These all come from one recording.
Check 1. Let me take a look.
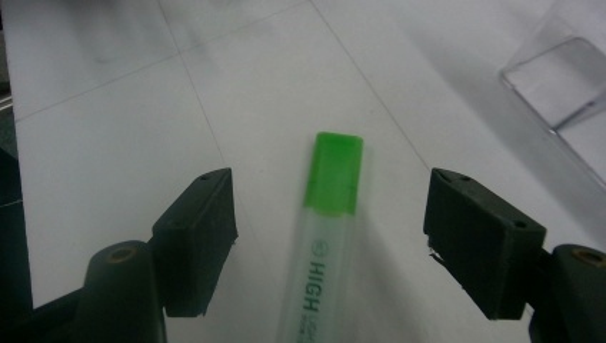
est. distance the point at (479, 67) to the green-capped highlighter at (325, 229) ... 0.132 meters
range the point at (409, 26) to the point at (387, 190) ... 0.110 meters
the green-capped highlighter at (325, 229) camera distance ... 0.135 meters
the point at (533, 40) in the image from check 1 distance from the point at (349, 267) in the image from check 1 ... 0.171 meters
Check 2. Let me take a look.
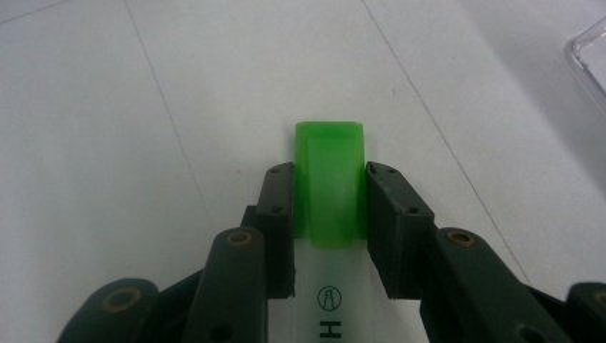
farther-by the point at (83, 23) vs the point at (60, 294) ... 0.023 meters
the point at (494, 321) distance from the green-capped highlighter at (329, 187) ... 0.049 meters
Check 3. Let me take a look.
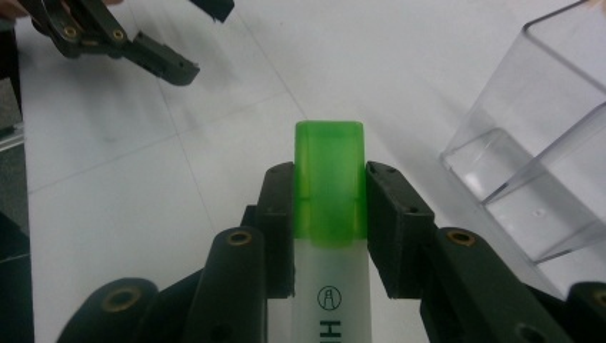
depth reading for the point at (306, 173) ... 0.089 meters
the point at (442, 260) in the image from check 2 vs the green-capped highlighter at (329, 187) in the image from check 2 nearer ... the point at (442, 260) in the image from check 2
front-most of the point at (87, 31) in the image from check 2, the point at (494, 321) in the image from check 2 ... the point at (494, 321) in the image from check 2
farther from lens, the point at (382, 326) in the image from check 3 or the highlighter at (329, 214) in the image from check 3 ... the point at (382, 326) in the image from check 3
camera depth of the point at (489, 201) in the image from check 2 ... 0.112 meters
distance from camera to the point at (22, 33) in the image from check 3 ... 0.289 meters
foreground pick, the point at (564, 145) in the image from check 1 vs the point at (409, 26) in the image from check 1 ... the point at (564, 145) in the image from check 1
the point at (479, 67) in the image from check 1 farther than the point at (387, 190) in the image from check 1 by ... 0.024 meters
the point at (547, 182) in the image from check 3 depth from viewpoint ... 0.205 meters
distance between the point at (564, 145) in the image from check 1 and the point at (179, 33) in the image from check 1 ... 0.232 meters
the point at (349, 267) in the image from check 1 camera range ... 0.140 meters
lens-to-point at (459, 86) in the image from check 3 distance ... 0.250 meters
